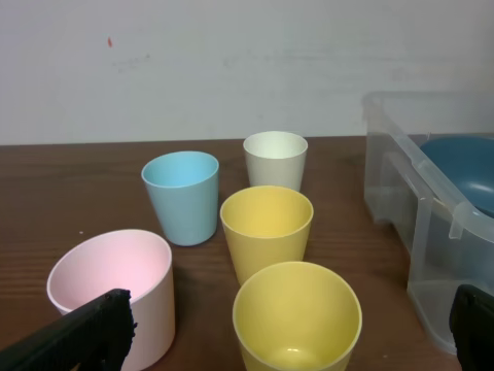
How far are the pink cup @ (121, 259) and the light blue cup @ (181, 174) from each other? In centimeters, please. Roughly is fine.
It's about 13 centimeters.
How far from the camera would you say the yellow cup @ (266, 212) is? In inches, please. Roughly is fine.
That's 13 inches.
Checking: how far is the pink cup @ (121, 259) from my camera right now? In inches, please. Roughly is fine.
The depth is 10 inches.
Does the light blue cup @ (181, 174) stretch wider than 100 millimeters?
No.
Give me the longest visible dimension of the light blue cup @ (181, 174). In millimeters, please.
I'd guess 99 millimeters.
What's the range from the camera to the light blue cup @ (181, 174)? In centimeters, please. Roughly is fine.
Close to 36 centimeters.
